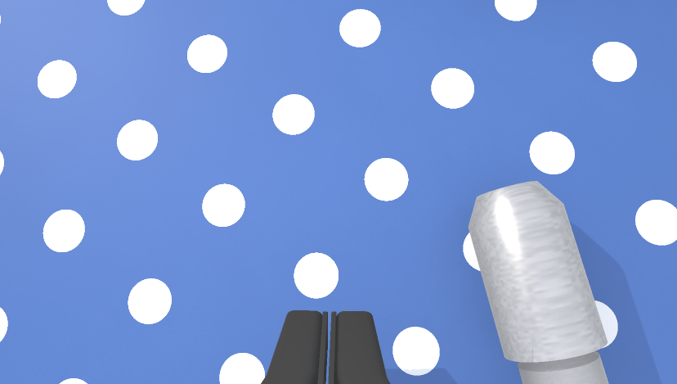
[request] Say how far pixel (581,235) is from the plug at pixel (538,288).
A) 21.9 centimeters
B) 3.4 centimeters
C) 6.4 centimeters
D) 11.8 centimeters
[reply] B
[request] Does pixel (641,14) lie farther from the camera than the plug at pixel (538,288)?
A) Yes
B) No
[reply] A
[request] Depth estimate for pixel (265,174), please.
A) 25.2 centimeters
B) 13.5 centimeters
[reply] B
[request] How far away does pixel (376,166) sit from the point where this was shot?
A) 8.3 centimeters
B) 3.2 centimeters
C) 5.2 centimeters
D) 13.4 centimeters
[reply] D
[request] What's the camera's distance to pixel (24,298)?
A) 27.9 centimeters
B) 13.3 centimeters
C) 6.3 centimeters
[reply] B
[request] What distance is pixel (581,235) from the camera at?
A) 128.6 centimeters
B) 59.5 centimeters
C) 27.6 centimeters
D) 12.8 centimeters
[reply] D
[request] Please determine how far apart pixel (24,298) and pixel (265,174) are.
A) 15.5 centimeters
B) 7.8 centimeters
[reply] B
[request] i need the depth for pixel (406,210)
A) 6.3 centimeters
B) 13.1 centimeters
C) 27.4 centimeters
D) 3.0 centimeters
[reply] B
